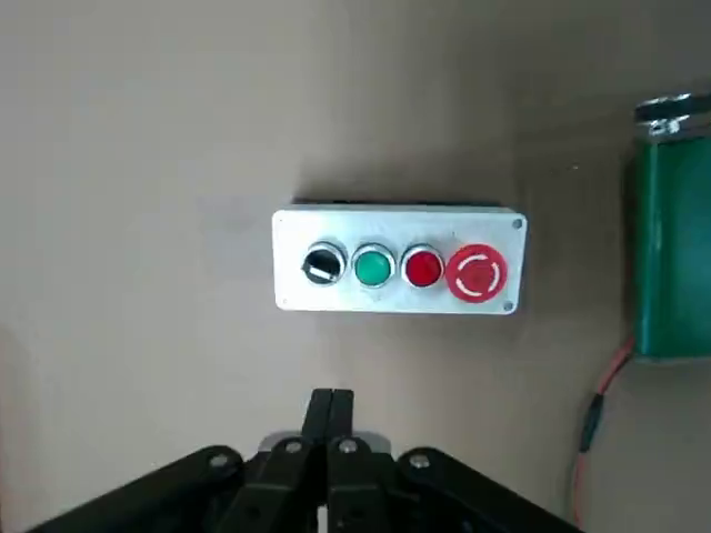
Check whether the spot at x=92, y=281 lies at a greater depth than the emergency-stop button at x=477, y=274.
Yes
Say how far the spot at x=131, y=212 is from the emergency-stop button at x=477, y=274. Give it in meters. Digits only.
0.283
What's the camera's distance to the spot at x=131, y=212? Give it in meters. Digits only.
0.359
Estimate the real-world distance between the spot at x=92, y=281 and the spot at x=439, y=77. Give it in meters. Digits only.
0.337
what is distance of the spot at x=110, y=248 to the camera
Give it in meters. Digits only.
0.368
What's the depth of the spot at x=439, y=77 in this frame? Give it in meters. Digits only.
0.322
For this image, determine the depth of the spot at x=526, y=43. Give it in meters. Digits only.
0.314
